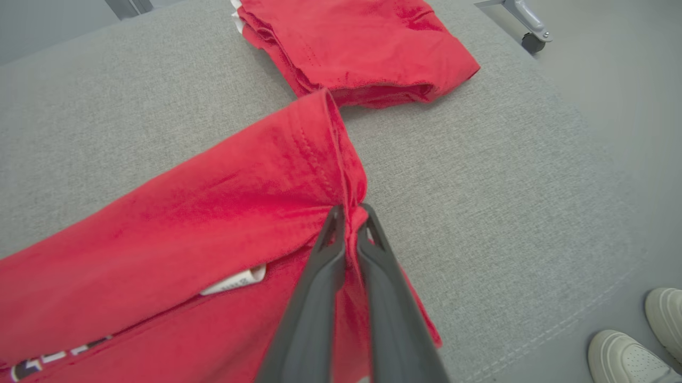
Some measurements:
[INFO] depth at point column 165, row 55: 25.7 cm
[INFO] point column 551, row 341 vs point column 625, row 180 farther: Point column 625, row 180
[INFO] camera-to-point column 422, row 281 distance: 16.7 cm
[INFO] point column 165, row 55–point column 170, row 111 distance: 8.2 cm
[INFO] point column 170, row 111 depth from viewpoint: 22.1 cm
